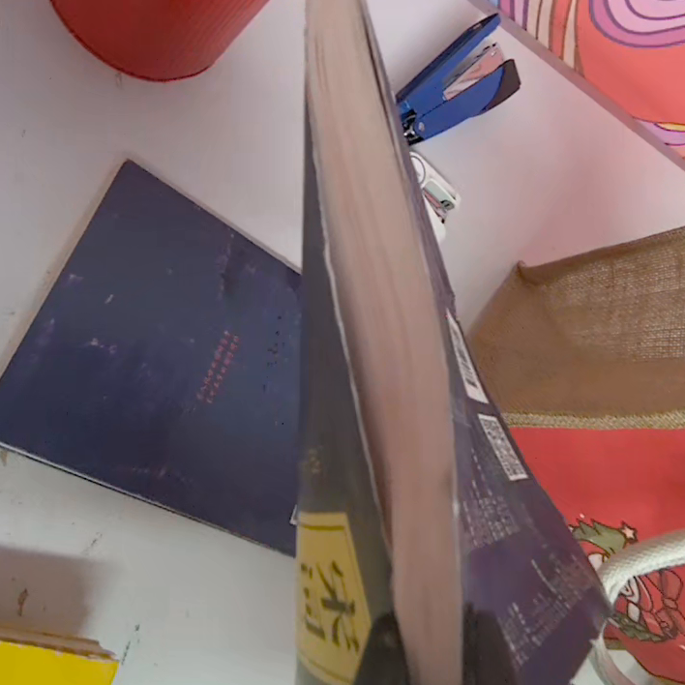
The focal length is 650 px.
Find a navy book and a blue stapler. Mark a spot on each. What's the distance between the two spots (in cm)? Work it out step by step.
Navy book: pixel (149, 386), depth ≈ 34.3 cm
Blue stapler: pixel (464, 84), depth ≈ 52.7 cm
Offset in the image plane ≈ 27.1 cm
Depth offset = 52.7 − 34.3 = 18.4 cm
Distance = √(offset in the image plane² + depth offset²) = √(27.1² + 18.4²) = 32.8 cm
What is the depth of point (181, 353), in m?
0.356
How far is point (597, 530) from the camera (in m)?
0.383
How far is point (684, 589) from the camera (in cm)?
36.8
